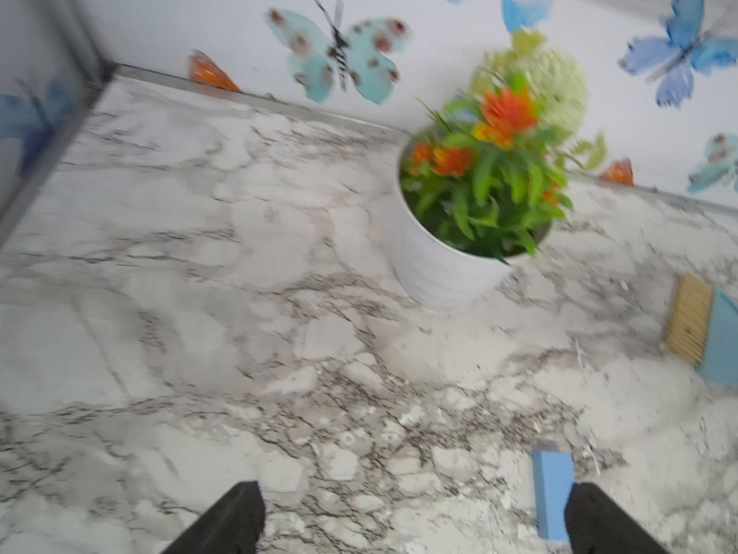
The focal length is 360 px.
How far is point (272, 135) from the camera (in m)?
0.40
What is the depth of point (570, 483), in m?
0.29
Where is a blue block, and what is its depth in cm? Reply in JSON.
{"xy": [552, 464], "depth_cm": 29.5}
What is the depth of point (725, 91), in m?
0.41
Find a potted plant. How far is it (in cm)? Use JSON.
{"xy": [482, 180], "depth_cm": 18.2}
